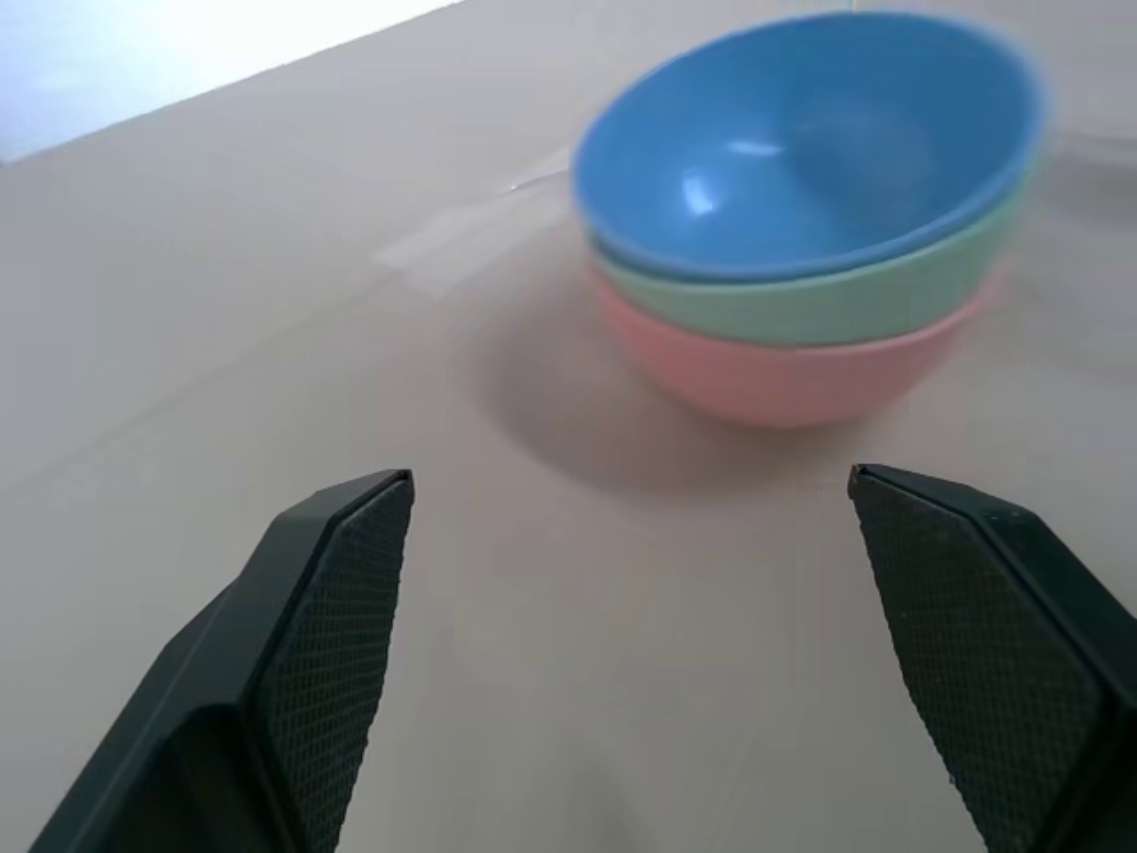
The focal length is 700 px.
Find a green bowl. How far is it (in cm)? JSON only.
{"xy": [894, 297], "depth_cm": 17.9}
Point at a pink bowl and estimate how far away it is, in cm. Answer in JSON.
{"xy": [748, 382], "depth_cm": 20.5}
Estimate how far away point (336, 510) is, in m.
0.079
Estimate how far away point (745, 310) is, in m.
0.185
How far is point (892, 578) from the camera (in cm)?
9.1
